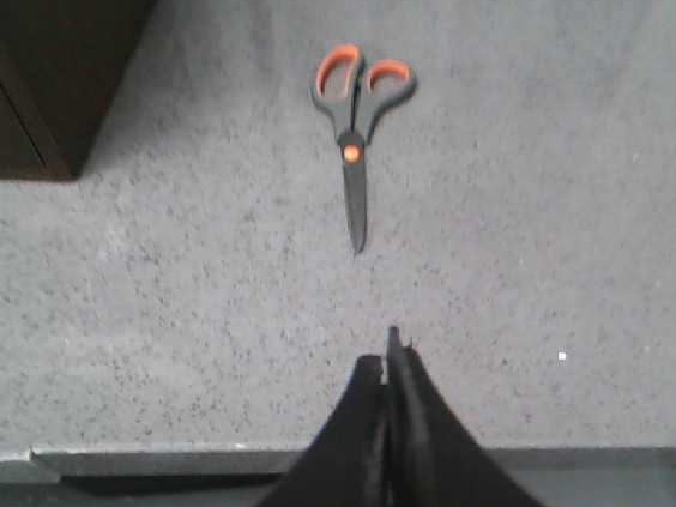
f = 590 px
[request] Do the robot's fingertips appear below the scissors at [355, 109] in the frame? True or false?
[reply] True.
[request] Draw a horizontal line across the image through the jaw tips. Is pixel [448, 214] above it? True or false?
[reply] True.
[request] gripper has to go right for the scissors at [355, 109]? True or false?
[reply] False
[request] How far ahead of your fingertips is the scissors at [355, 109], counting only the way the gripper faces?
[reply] The scissors at [355, 109]: 13 inches.
